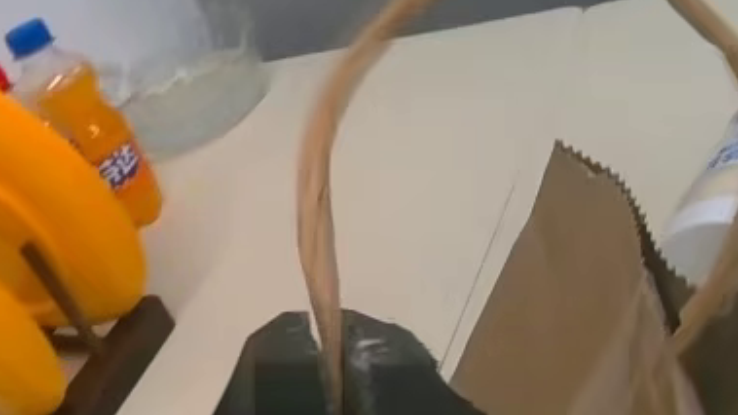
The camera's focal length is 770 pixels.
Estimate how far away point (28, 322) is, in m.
0.313
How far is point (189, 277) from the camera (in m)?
0.470
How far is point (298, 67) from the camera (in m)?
0.691
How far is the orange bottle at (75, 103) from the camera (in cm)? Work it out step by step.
Actual size ~ 15.1 cm
Edge pixels: (8, 32), (161, 195)
Size in the image = sqrt((161 - 8)**2 + (195 - 32)**2) = 224 px
Depth = focal length * actual size / size in the image = 770 * 15.1 / 224 = 51.9 cm
